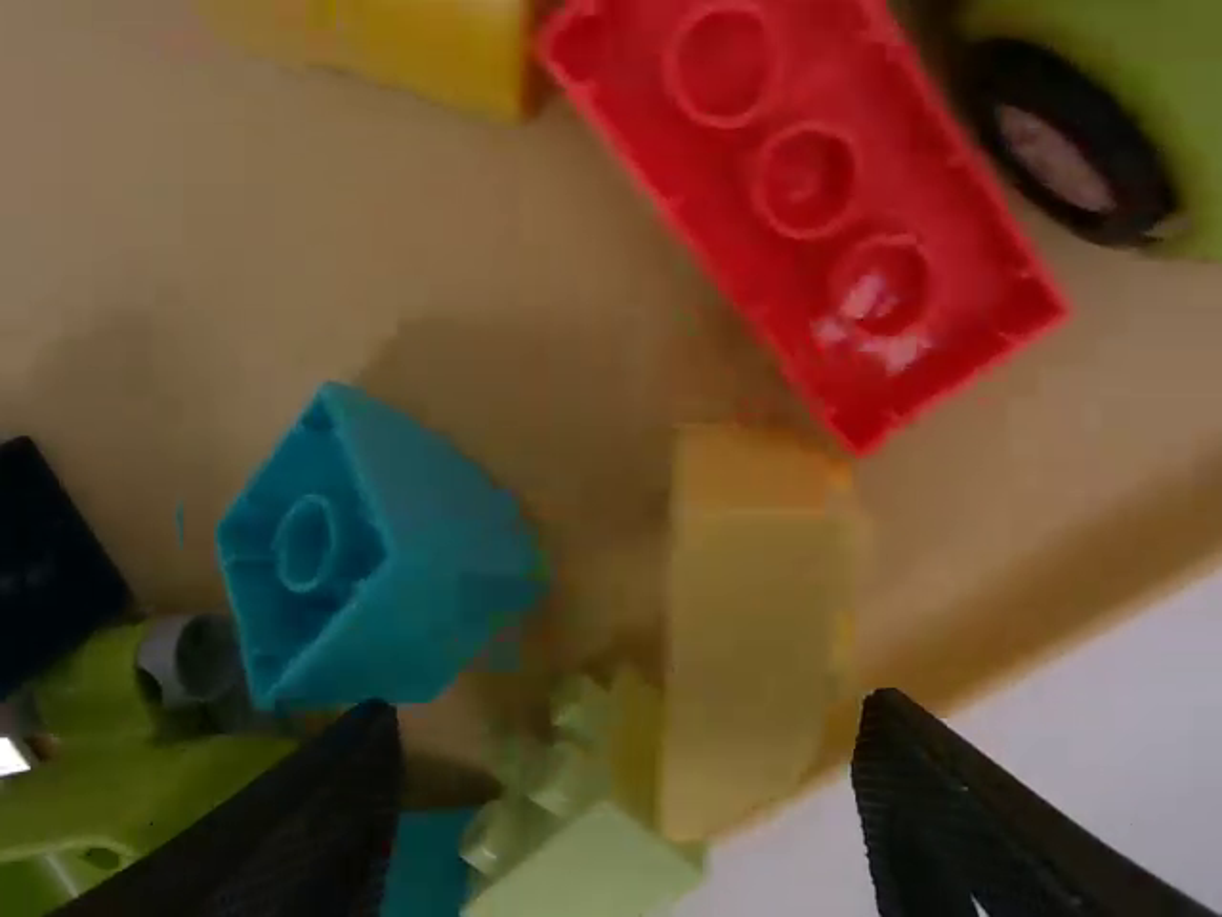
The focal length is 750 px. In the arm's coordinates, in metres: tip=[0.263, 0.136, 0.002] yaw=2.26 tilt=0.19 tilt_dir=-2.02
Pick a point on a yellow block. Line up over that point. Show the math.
Yellow block: at (755, 619)
Where the gripper would land: (644, 624)
Gap right in the image ≈ 0.015 m
Gap up in the image ≈ 0.016 m
Image right, in the arm's axes = (cos(yaw), sin(yaw)) = (cos(2.26), sin(2.26)) = (-0.636, 0.772)
Image up, in the arm's axes = (-sin(yaw), cos(yaw)) = (-0.772, -0.636)
Move = gap right * image right + gap up * image up = 0.015 * (-0.636, 0.772) + 0.016 * (-0.772, -0.636) = (-0.022, 0.001) m
New position = tip + move = (0.263, 0.136) + (-0.022, 0.001) = (0.241, 0.137) m
Length of the move = sqrt((-0.022)^2 + 0.001^2) = 0.022 m
Lined up before the move (within 0.02 m)? 0.022 >= 0.02, so no
